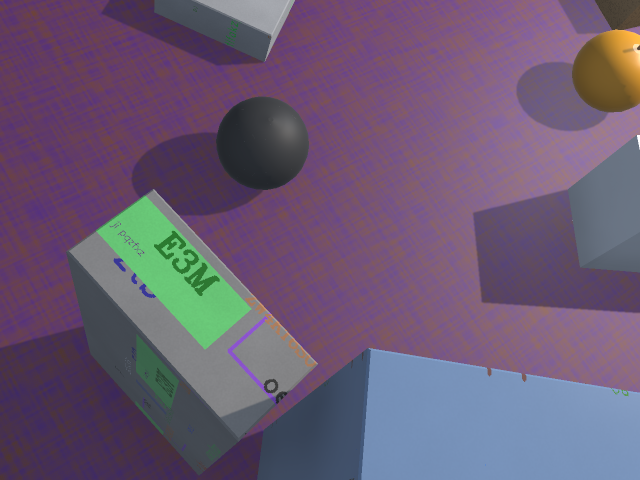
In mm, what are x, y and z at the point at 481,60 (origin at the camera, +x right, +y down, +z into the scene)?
(123, -137, 542)

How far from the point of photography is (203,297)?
0.26m

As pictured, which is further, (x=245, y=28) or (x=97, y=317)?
(x=245, y=28)

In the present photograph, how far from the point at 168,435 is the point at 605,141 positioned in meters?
0.39

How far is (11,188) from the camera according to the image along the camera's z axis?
41.9 centimetres

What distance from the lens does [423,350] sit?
1.452 feet

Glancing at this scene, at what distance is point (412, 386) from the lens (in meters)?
0.22

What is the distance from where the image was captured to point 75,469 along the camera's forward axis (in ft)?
1.22

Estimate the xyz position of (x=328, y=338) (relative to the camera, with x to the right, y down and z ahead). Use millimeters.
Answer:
(5, 60, 431)

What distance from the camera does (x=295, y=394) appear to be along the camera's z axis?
1.356 feet

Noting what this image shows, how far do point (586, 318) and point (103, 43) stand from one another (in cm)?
37.0

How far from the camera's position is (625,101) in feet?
1.69

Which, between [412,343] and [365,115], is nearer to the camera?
[412,343]

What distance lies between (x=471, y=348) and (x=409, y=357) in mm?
239

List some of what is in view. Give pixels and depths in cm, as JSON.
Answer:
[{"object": "box", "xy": [181, 331], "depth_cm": 24.8}]

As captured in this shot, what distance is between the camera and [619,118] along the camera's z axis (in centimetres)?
55.4

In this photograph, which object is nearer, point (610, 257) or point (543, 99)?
point (610, 257)

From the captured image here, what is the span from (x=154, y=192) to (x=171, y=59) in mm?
239
